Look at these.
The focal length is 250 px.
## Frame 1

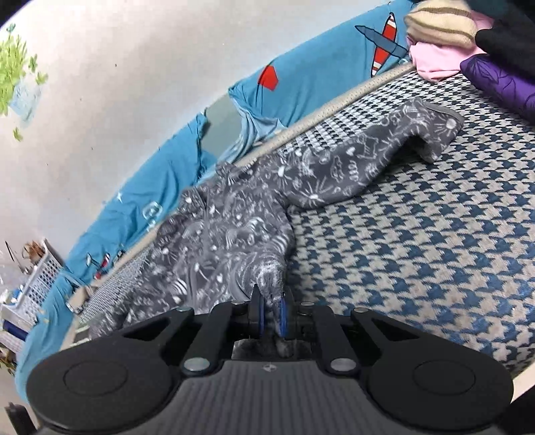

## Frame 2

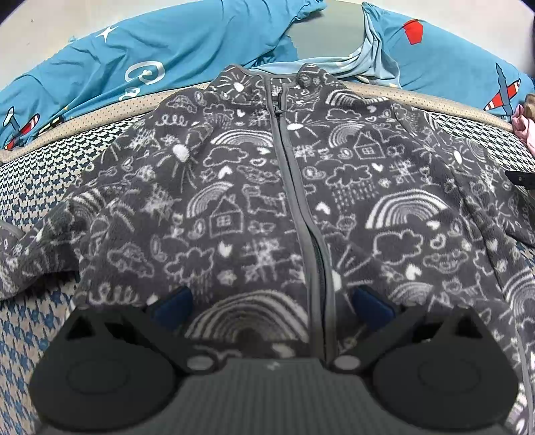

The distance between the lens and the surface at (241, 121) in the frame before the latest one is 0.537 meters.
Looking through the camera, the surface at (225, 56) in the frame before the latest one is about 0.522 meters away.
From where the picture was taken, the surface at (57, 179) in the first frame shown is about 0.680 meters away.
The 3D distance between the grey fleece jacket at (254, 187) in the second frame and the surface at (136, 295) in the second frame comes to 0.119 meters.
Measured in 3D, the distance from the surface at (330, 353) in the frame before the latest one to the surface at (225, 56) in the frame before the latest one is 0.684 meters.
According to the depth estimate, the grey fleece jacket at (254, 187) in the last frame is 0.196 meters from the camera.
